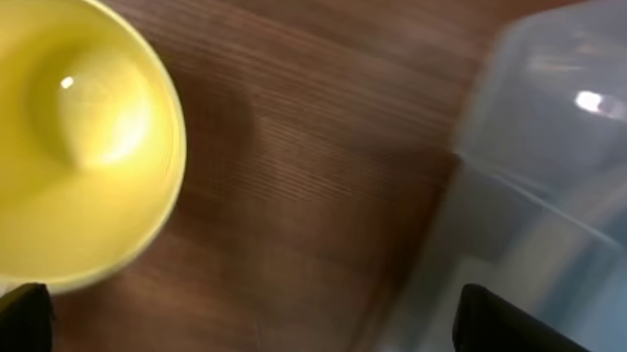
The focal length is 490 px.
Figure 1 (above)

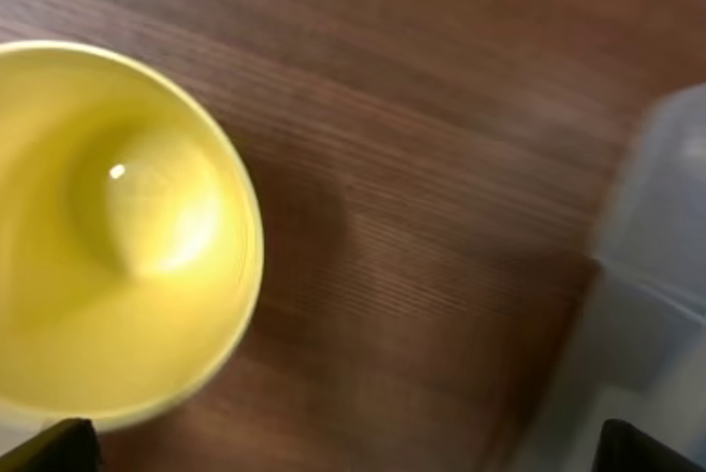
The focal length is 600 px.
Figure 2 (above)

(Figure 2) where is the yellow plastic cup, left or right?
left
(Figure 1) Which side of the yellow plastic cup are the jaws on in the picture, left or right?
right
